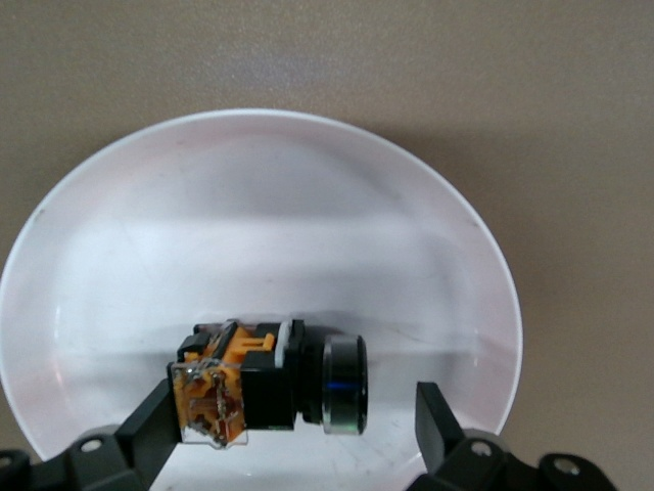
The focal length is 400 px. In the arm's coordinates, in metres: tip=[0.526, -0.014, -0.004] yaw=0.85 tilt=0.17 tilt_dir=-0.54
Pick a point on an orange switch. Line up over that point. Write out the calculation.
Orange switch: at (269, 384)
Going straight down, the gripper lands at: (303, 391)
Gap right in the image ≈ -0.011 m
Gap up in the image ≈ 0.021 m
Image right, in the arm's axes = (cos(yaw), sin(yaw)) = (cos(0.85), sin(0.85)) = (0.660, 0.751)
Image up, in the arm's axes = (-sin(yaw), cos(yaw)) = (-0.751, 0.660)
Move = gap right × image right + gap up × image up = -0.011 × (0.660, 0.751) + 0.021 × (-0.751, 0.660) = (-0.023, 0.006) m
Goal = tip + move = (0.526, -0.014) + (-0.023, 0.006) = (0.503, -0.008) m
Length of the move = √((-0.023)² + 0.006²) = 0.024 m
Already lined up (within 0.02 m)? 0.024 ≥ 0.02, so no
